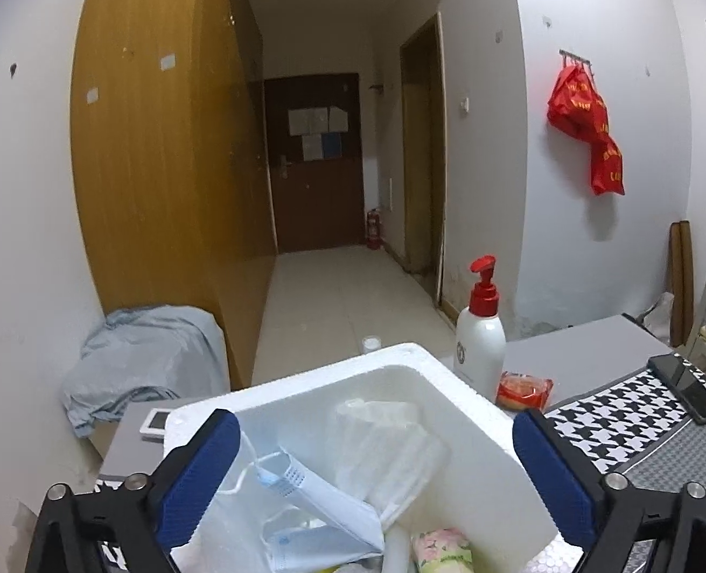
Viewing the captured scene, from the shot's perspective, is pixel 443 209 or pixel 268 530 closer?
pixel 268 530

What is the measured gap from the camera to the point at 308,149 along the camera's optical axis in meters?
3.457

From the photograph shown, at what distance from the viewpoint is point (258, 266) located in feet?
7.890

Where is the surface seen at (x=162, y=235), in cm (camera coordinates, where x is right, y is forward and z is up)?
(-74.8, 114.3, 21.1)

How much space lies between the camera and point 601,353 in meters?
0.430

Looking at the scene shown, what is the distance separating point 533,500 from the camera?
4.33 inches

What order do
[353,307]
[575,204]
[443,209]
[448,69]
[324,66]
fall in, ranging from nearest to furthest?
[575,204]
[448,69]
[443,209]
[353,307]
[324,66]

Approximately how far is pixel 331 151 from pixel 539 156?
2.744 m

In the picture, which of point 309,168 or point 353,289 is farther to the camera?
point 309,168

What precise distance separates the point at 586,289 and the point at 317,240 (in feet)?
9.739

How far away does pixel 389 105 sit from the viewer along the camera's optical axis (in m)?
2.815

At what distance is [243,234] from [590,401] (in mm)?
1984

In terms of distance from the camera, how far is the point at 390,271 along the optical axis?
306.4 cm

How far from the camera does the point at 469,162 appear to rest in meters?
1.615

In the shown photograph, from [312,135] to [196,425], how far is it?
3.707 meters

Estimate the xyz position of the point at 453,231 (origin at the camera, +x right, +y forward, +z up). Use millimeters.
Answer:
(610, 1948, 343)

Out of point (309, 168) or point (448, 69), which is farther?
point (309, 168)

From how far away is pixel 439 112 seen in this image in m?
1.896

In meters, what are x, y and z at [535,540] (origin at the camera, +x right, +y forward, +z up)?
(0.086, 0.105, -0.120)

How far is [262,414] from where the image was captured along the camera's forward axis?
179mm

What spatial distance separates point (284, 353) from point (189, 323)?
830 mm

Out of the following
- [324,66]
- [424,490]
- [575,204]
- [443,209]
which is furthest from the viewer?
[324,66]

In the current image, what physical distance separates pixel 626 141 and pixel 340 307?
216.2 cm
